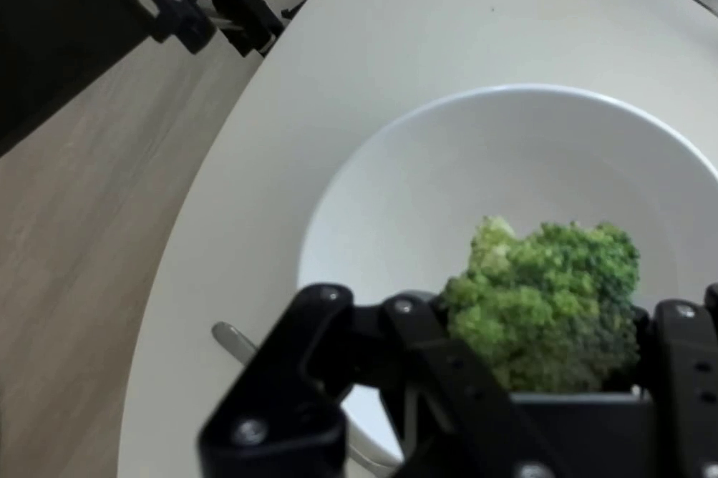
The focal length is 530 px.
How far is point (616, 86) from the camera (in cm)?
24.0
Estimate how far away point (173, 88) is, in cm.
107.6
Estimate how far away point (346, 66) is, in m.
0.254
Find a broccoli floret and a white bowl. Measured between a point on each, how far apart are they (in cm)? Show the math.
Broccoli floret: pixel (536, 303), depth ≈ 12.3 cm
White bowl: pixel (533, 153), depth ≈ 23.5 cm
Gap in the image plane ≈ 5.7 cm
Depth gap = 23.5 − 12.3 = 11.2 cm
Distance = √(gap in the image plane² + depth gap²) = √(5.7² + 11.2²) = 12.6 cm
